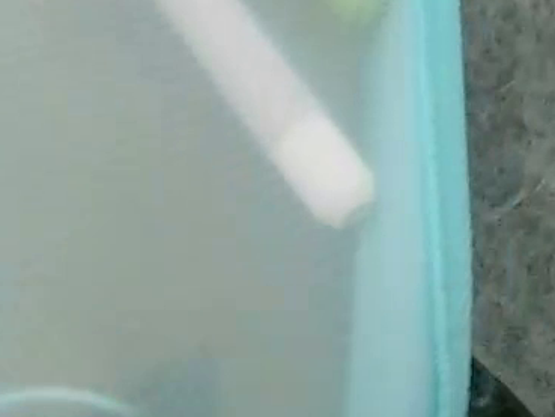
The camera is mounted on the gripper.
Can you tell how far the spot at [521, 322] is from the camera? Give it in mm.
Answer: approximately 195mm
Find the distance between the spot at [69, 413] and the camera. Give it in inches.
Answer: approximately 5.9in
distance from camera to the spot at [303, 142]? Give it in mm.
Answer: approximately 161mm
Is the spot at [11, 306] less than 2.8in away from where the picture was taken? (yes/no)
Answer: no
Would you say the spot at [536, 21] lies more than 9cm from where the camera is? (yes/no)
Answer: yes
